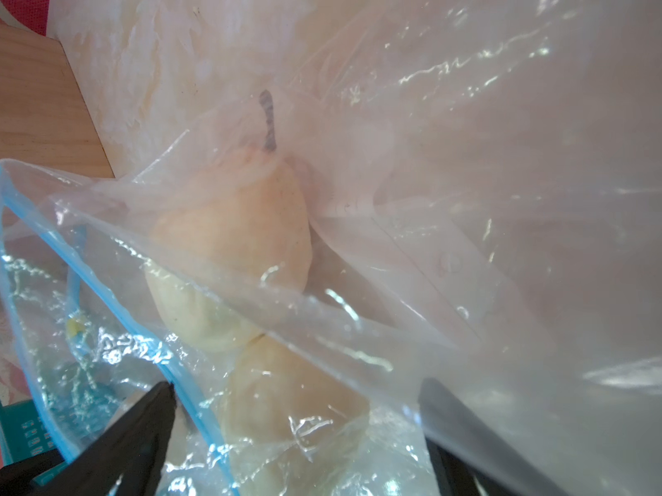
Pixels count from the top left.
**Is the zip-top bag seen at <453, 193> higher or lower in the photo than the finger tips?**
Higher

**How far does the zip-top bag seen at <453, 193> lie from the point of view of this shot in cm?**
10.9 centimetres

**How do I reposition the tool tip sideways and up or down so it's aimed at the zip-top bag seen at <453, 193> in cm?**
Right 6.2 centimetres / up 5.4 centimetres

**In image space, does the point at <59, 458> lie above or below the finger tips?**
Below

